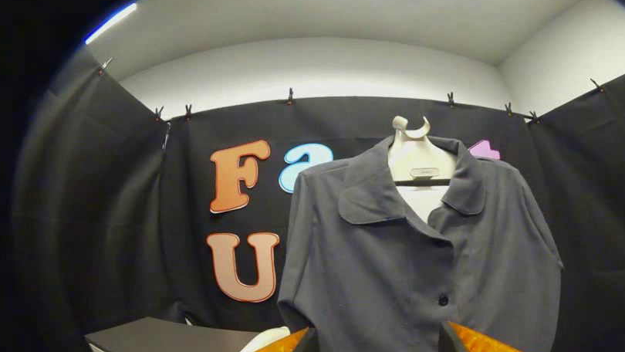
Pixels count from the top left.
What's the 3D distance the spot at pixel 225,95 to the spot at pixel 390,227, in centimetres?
216.4 centimetres

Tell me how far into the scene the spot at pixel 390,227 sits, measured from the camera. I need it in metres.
0.329 metres

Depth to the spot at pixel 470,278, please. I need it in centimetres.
27.5 centimetres

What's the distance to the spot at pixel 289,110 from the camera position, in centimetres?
125.1 centimetres

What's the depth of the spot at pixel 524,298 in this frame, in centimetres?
23.7 centimetres

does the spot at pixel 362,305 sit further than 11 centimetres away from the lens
yes

